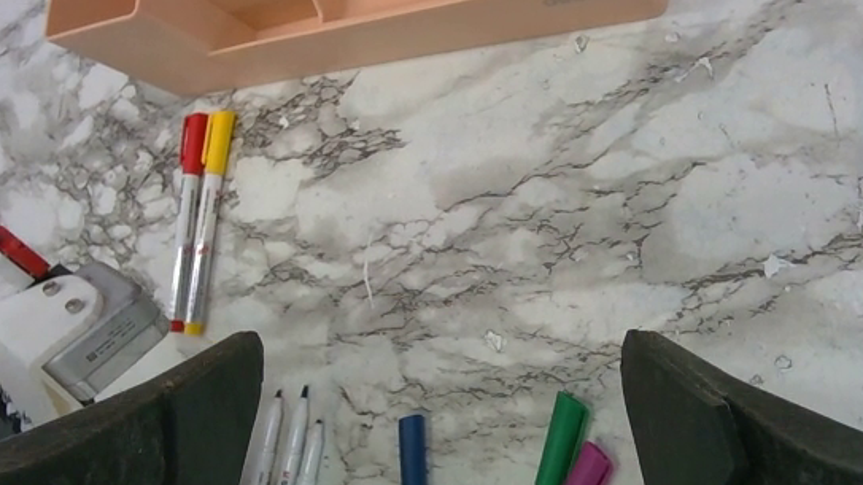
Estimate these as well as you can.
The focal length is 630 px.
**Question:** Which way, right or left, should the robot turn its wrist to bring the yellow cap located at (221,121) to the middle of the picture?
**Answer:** left

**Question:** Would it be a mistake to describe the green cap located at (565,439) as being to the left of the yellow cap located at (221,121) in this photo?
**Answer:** yes

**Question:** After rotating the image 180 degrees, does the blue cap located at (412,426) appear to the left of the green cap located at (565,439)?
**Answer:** no

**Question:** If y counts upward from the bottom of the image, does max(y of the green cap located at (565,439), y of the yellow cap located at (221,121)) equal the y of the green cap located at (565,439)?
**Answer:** no

